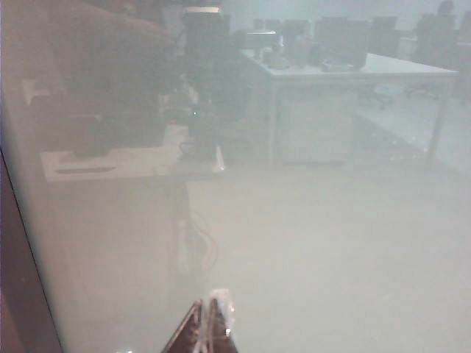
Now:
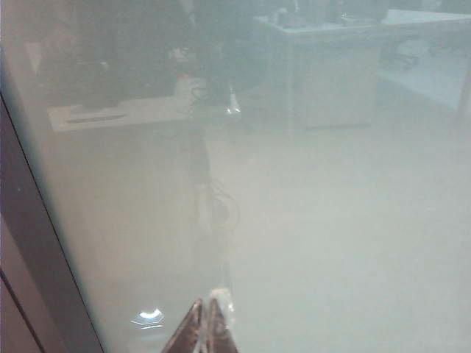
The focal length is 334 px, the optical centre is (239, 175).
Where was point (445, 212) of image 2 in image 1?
[398, 305]
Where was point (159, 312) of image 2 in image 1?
out of view
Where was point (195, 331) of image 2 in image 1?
on the gripper
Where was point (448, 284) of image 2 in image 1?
out of view
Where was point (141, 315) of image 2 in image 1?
out of view
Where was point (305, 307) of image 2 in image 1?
out of view
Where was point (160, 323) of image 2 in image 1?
out of view
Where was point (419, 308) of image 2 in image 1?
out of view
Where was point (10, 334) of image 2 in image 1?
out of view
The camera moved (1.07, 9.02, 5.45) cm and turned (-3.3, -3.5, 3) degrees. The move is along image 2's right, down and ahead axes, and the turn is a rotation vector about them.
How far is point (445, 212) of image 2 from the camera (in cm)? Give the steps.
Same point in image 1: (398, 305)
Lens distortion: small
With the camera's turn undone = (398, 305) rotated by (3.3, 3.5, -3) degrees = (427, 278)
Parallax in y = 278 - 212 = 66 px
Pixels from centre = 278 - 175 = 103 px
Depth = (focal length * move down - pixels from centre * move ahead) / parallax = (334 * 9.02 - 103 * 5.45) / 66 = (3012.68 - 561.35) / 66 = 2451.33 / 66 = 37.1 cm
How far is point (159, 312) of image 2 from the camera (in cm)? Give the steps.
Same point in image 1: out of view, so can't triangulate
Estimated depth ≈ 42.5 cm
